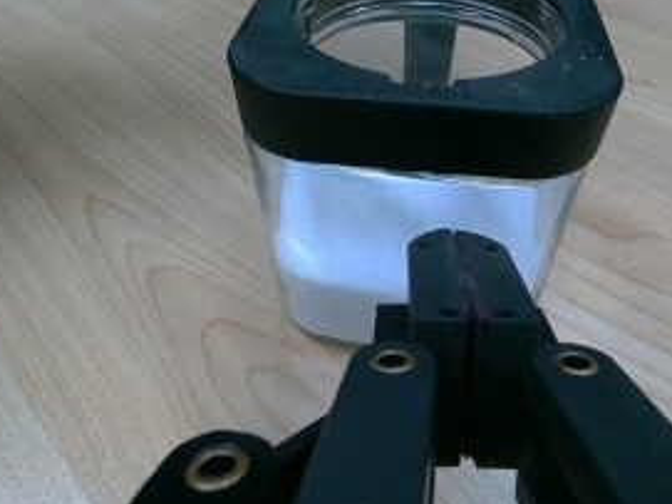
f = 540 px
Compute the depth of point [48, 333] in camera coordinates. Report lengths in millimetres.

162 mm

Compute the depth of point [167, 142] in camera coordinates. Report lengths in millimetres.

222 mm

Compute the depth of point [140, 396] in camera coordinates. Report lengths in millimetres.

146 mm

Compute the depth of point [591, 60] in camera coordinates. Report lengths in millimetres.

94 mm

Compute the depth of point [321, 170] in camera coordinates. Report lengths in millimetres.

105 mm

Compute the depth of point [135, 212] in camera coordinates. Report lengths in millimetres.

195 mm

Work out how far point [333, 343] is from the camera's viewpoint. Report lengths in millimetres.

152 mm

